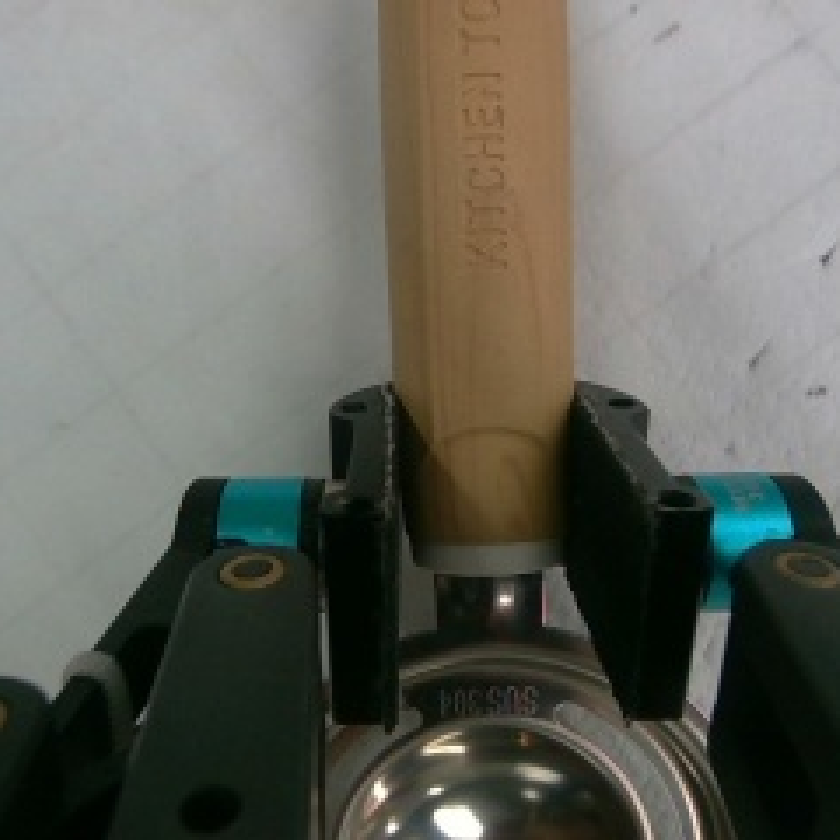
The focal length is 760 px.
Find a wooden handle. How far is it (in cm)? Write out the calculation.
Location: (470, 50)
Edge pixels: (393, 288), (568, 284)
Size in pixels = √((568 - 393)² + (288 - 284)²) = 175 px
Physical size ≈ 2.1 cm
Depth = focal length × physical size / size in pixels = 760 × 2.1 / 175 = 9.1 cm
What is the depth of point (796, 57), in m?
0.116
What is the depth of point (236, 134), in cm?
11.9
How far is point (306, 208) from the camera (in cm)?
11.8
